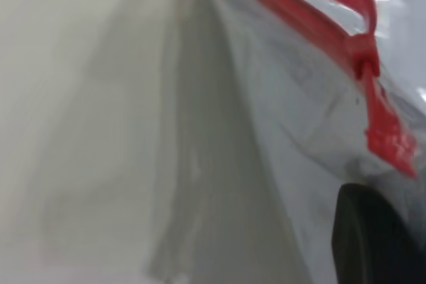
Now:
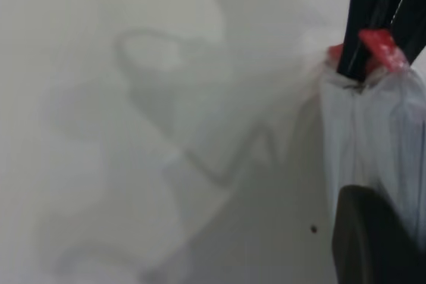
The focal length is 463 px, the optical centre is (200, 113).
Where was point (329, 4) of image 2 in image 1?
out of view
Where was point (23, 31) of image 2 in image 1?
out of view
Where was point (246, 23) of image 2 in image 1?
out of view
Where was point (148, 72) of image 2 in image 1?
out of view
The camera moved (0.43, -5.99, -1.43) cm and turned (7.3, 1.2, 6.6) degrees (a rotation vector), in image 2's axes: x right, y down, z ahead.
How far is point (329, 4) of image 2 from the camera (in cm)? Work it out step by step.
Same point in image 1: out of view, so can't triangulate
Estimated depth ≈ 40.7 cm
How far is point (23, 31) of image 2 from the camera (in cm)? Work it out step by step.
Same point in image 1: out of view, so can't triangulate
Estimated depth ≈ 30.8 cm
